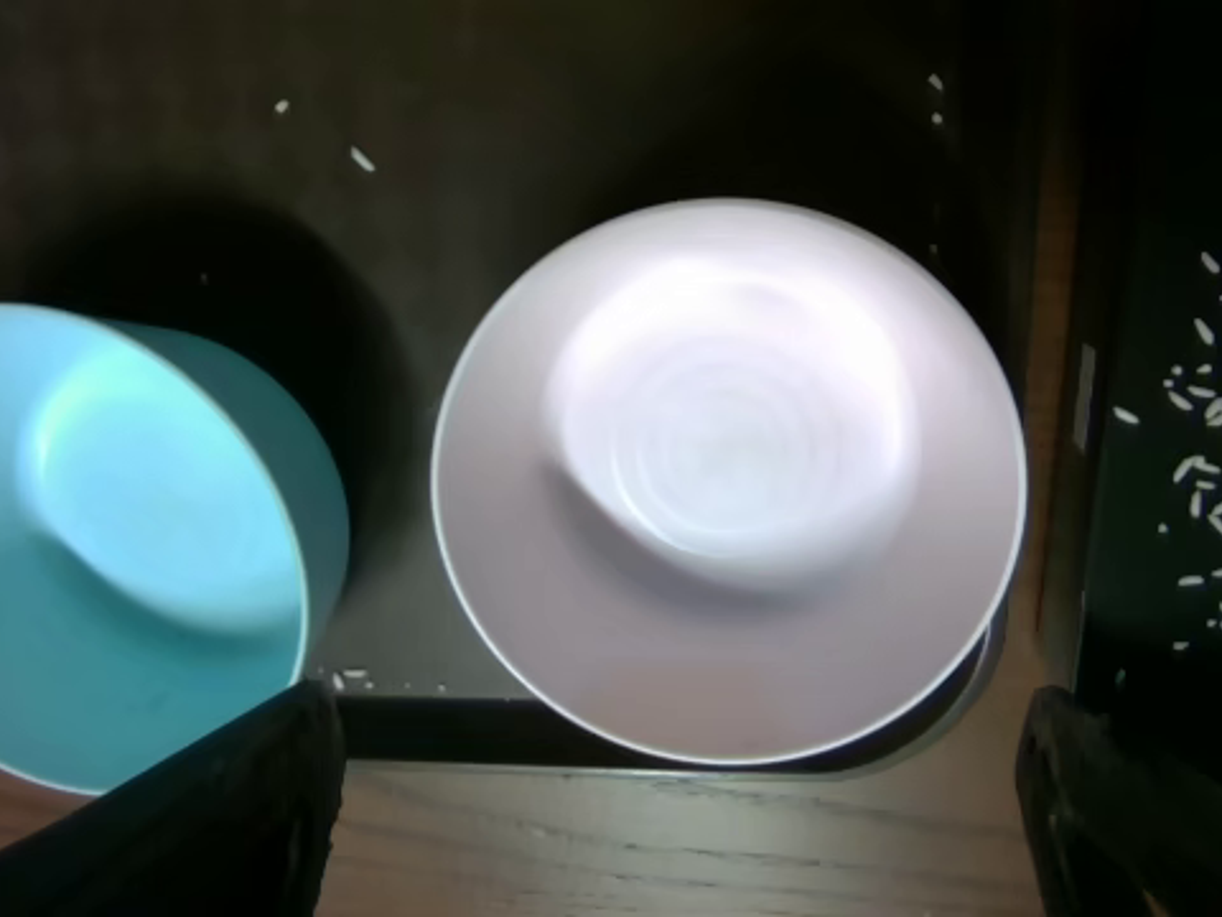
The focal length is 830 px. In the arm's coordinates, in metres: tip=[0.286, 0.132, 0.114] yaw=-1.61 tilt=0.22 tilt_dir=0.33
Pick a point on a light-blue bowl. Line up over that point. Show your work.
Light-blue bowl: pixel (108, 513)
Going straight down, the gripper lands at: (710, 485)
Gap right in the image ≈ -0.169 m
Gap up in the image ≈ -0.014 m
Image right, in the arm's axes = (cos(yaw), sin(yaw)) = (cos(-1.61), sin(-1.61)) = (-0.039, -0.999)
Image up, in the arm's axes = (-sin(yaw), cos(yaw)) = (0.999, -0.039)
Move = gap right × image right + gap up × image up = -0.169 × (-0.039, -0.999) + (-0.014) × (0.999, -0.039) = (-0.007, 0.169) m
New position = tip + move = (0.286, 0.132) + (-0.007, 0.169) = (0.279, 0.301) m
Distance to move = √((-0.007)² + 0.169²) = 0.169 m
Lined up already (within 0.02 m)? 0.169 ≥ 0.02, so no
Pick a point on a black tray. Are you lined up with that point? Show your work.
Black tray: pixel (98, 182)
Going straight down, the gripper lands at: (710, 485)
Gap right in the image ≈ -0.156 m
Gap up in the image ≈ 0.075 m
Image right, in the arm's axes = (cos(yaw), sin(yaw)) = (cos(-1.61), sin(-1.61)) = (-0.039, -0.999)
Image up, in the arm's axes = (-sin(yaw), cos(yaw)) = (0.999, -0.039)
Move = gap right × image right + gap up × image up = -0.156 × (-0.039, -0.999) + 0.075 × (0.999, -0.039) = (0.081, 0.153) m
New position = tip + move = (0.286, 0.132) + (0.081, 0.153) = (0.367, 0.285) m
Distance to move = √(0.081² + 0.153²) = 0.173 m
Lined up (within 0.02 m)? 0.173 ≥ 0.02, so no
